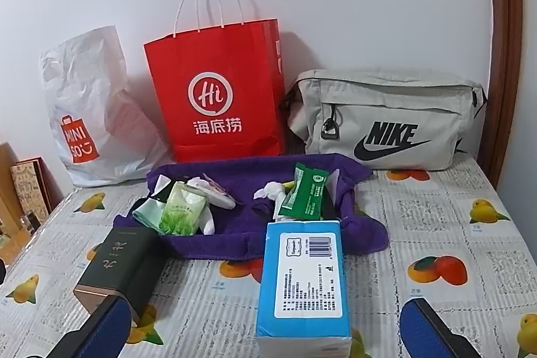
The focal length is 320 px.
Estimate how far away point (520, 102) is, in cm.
49.2
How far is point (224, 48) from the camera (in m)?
0.488
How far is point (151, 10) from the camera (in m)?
0.558
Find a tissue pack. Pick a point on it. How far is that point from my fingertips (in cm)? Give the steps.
Where the fingertips would meet: pixel (268, 294), depth ≈ 12.9 cm
Tissue pack: pixel (303, 287), depth ≈ 30.8 cm
Forward = object depth - fingertip depth = 30.8 - 12.9 = 17.9 cm
Right of the fingertips ≈ 3.6 cm
Down from the fingertips ≈ 4.3 cm
Total distance = √(forward² + right² + down²) = √(17.9² + 3.6² + 4.3²) = 18.8 cm
